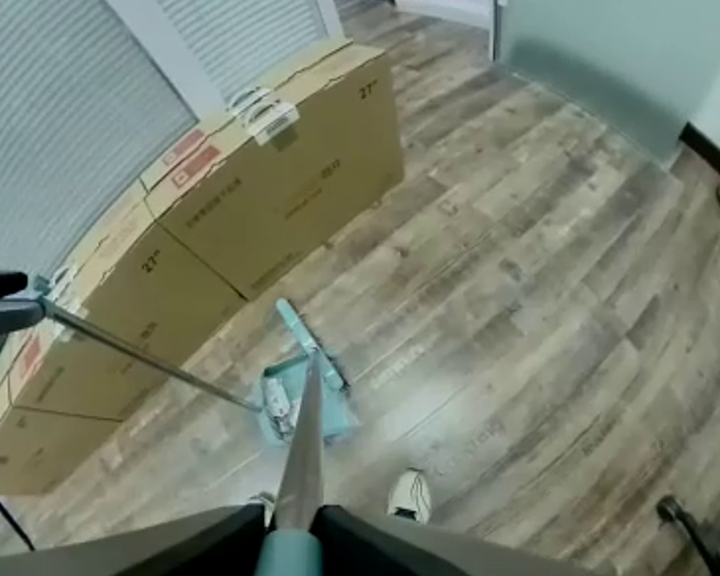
For this image, determine the depth of the spot at pixel (68, 482).
1. 1542 mm
2. 729 mm
Answer:
2. 729 mm
For this image, determine the depth of the spot at pixel (403, 468).
1. 659 mm
2. 441 mm
Answer:
1. 659 mm
For this image, determine the depth of the spot at pixel (338, 121).
1. 746 mm
2. 1109 mm
Answer:
1. 746 mm
For this image, determine the depth of the spot at pixel (427, 143).
1. 2229 mm
2. 1167 mm
Answer:
2. 1167 mm
For this image, determine the depth of the spot at pixel (190, 452).
1. 743 mm
2. 2114 mm
3. 1254 mm
Answer:
1. 743 mm
